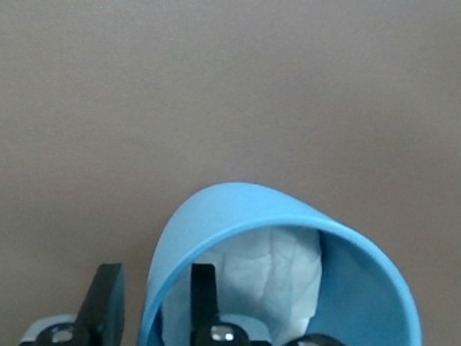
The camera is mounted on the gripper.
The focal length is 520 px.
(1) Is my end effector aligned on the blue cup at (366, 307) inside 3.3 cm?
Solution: Nope
